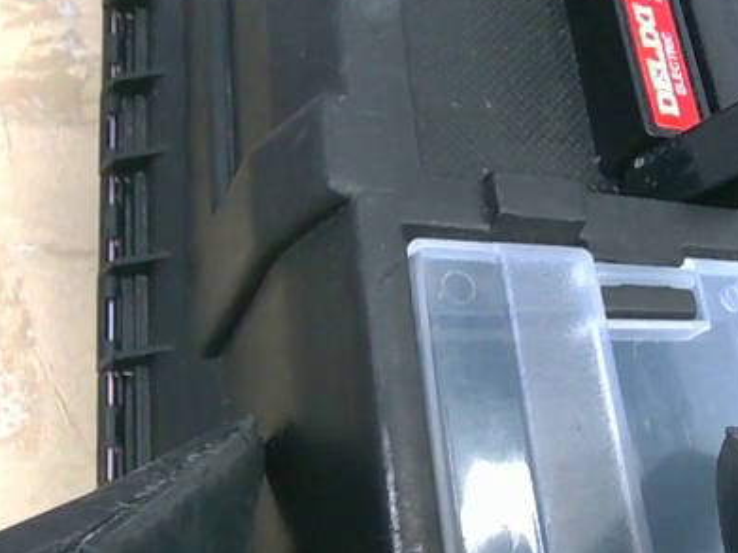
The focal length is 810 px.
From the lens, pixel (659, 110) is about 7 in away.
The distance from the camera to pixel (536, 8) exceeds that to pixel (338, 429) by 3 in.
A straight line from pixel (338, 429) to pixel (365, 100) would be 2 in long.
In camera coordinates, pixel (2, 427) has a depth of 12 in.
